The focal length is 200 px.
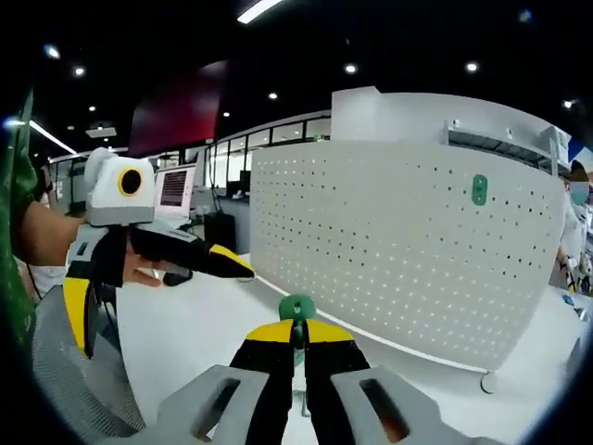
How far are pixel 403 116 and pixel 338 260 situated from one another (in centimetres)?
274.9

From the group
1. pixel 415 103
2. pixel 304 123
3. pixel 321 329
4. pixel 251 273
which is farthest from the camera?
pixel 304 123

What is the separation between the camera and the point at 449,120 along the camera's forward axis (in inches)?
53.27

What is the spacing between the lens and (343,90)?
94.61 inches

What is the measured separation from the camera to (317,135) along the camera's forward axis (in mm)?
3586

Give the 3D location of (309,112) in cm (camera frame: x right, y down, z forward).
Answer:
(21.3, -243.4, 355.9)

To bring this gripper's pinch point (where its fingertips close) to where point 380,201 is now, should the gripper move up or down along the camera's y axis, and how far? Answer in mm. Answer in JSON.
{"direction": "up", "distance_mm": 101}

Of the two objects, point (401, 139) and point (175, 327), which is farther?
point (401, 139)

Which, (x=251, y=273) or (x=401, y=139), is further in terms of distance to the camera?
(x=401, y=139)

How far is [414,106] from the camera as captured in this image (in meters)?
1.967

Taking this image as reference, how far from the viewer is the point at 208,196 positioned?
4671 millimetres

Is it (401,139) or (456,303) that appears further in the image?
(401,139)

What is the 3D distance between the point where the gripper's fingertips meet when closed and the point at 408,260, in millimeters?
227

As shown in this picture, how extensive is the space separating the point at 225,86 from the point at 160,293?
70.3 centimetres

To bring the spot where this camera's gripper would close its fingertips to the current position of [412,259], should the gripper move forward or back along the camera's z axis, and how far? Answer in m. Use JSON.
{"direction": "forward", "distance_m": 0.149}

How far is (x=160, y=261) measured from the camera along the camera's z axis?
0.167 meters

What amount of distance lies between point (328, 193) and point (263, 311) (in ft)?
0.977

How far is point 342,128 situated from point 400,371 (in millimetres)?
2910

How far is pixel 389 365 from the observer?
262 mm

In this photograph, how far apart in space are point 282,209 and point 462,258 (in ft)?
1.265

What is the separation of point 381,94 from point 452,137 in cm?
133.2

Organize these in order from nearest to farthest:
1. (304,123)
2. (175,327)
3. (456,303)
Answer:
(456,303) < (175,327) < (304,123)

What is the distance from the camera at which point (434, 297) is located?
0.255 metres

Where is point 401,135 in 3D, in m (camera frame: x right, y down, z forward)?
(1.395, -1.283, 2.197)

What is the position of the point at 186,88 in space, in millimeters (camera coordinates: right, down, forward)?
(-452, -564, 532)

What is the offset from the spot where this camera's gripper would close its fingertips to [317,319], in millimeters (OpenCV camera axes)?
(28, 144, 274)

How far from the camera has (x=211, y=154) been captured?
18.712 ft
